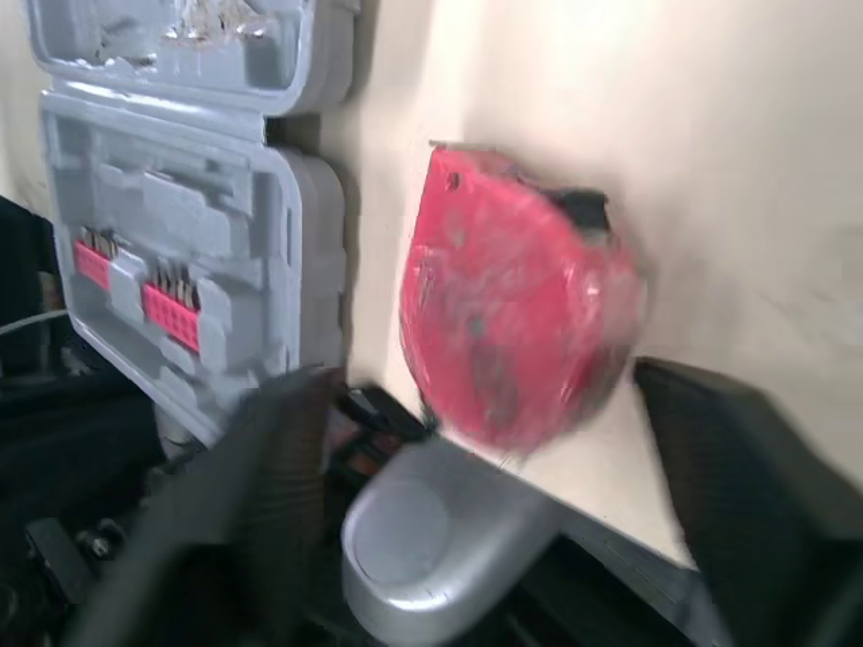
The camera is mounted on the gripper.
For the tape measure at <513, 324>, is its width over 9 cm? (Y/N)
N.
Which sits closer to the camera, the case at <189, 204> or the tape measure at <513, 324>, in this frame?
The tape measure.
